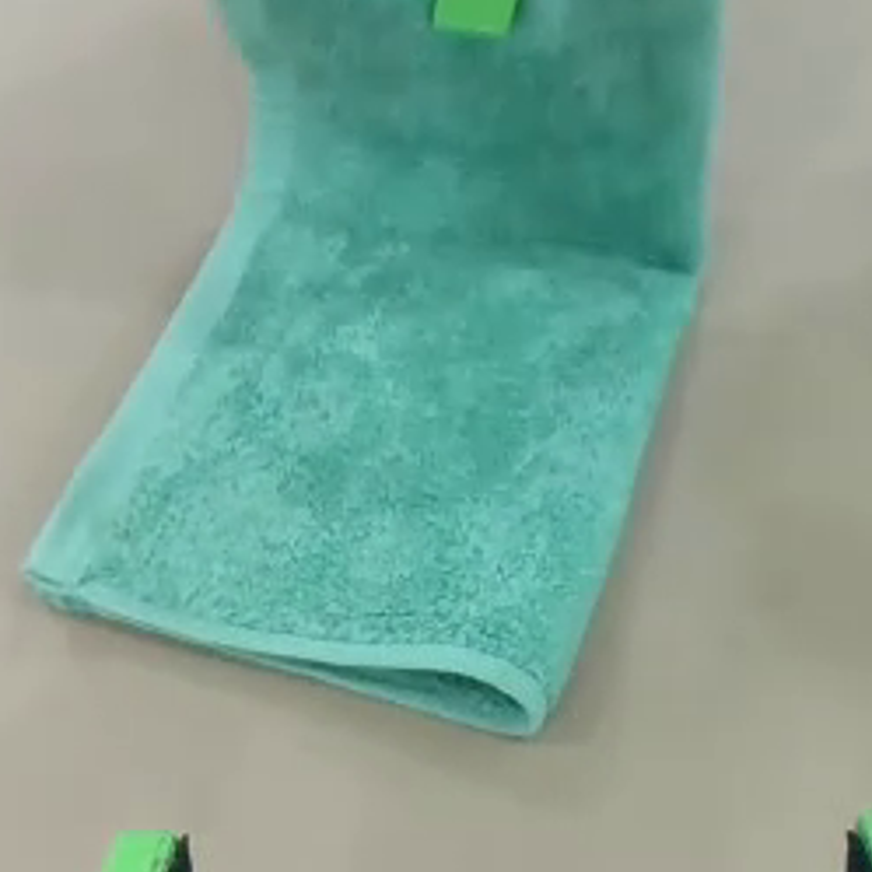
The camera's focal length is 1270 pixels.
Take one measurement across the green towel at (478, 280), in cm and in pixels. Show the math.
Actual size ≈ 17.2 cm
Edge pixels: (231, 208), (682, 339)
Size in the image = √((682 - 231)² + (339 - 208)²) = 470 px
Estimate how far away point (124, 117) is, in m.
0.50
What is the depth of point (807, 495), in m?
0.41
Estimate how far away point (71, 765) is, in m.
0.34
